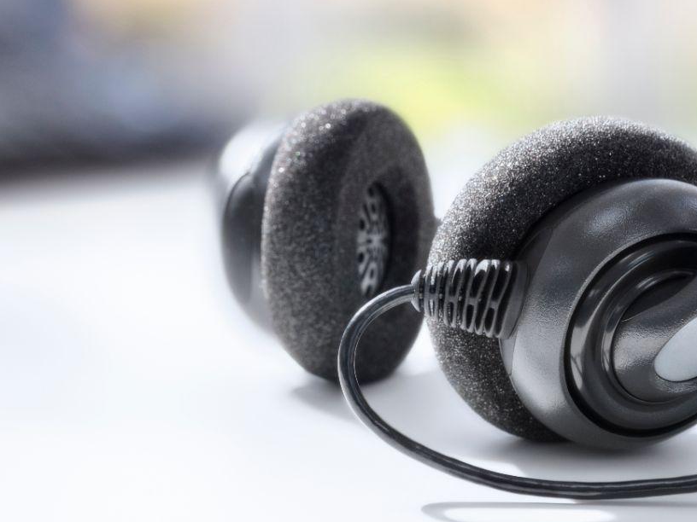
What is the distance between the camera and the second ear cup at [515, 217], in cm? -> 29.1
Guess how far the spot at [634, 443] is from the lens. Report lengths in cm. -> 29.9
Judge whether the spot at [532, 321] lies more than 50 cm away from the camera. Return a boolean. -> False
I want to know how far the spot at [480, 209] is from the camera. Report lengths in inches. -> 11.6
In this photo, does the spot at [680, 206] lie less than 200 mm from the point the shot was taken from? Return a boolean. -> False
